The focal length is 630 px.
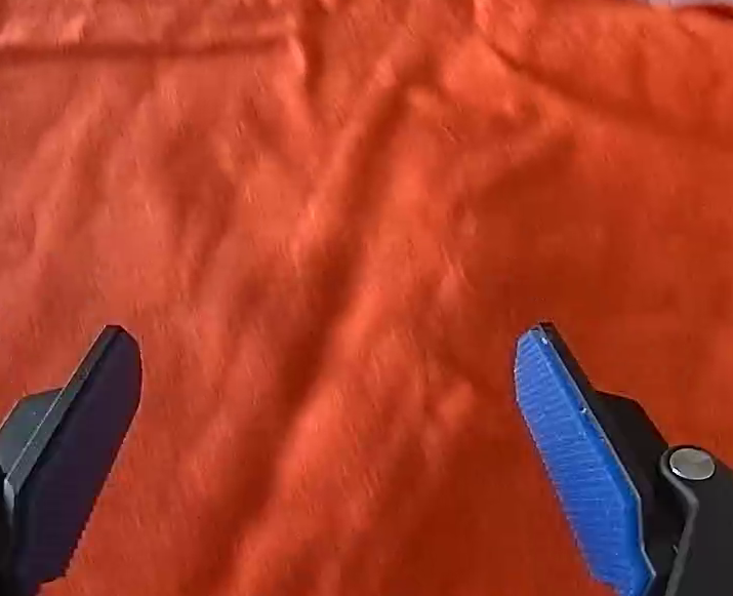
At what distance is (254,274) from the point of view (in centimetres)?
16.3

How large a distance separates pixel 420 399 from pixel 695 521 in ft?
0.278

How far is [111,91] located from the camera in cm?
20.8

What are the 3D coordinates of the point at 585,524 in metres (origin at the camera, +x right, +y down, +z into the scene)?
(0.032, 0.034, 0.085)

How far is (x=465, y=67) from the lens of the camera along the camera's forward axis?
179mm

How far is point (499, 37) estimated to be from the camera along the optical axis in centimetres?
18.3

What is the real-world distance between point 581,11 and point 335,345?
134 millimetres

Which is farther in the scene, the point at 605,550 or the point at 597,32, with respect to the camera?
the point at 597,32

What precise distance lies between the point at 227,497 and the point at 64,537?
0.230 feet

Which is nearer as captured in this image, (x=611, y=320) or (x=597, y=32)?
(x=611, y=320)

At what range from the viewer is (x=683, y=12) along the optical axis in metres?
0.181

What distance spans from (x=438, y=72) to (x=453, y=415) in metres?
0.100

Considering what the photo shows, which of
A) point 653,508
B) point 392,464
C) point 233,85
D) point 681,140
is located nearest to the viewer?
point 653,508

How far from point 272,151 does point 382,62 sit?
44mm

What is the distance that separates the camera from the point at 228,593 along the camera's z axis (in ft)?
0.440

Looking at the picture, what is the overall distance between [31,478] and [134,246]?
11.6cm

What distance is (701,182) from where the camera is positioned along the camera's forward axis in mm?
162

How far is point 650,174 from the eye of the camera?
0.534 feet

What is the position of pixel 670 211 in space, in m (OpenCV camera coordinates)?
(0.084, -0.021, 0.160)

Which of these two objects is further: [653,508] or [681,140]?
[681,140]

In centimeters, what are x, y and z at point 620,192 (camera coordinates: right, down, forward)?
(7.0, -2.6, 16.2)

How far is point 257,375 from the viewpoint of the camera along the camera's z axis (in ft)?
0.501

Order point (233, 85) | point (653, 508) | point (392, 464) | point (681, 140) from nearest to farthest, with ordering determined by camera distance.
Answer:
point (653, 508) → point (392, 464) → point (681, 140) → point (233, 85)
